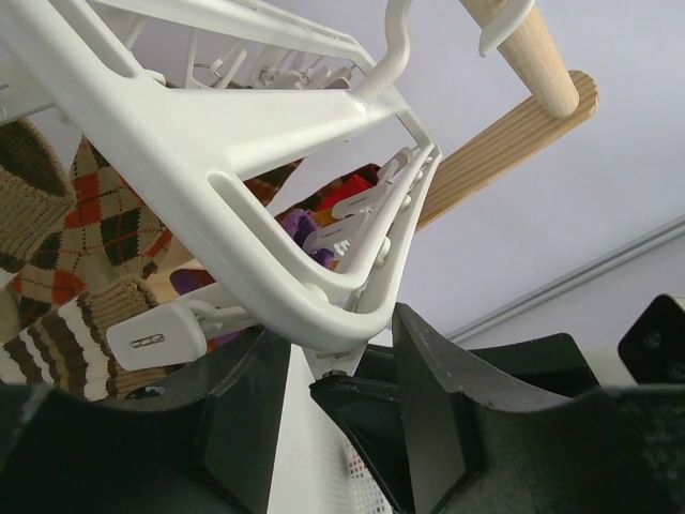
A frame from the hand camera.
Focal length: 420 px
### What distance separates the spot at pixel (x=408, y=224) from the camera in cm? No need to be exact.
Somewhere near 20 centimetres.

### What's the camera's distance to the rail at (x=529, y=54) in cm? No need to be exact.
About 24 centimetres.

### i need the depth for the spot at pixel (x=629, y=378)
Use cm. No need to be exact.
18 centimetres.

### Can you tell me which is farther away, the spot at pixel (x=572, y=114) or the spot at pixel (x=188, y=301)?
The spot at pixel (x=572, y=114), it's more distant.

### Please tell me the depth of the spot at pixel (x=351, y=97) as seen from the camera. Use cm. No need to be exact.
That's 22 centimetres.

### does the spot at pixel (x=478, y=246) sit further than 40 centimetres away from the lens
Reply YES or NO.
YES

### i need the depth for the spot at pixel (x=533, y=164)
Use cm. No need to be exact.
Depth: 70 centimetres.

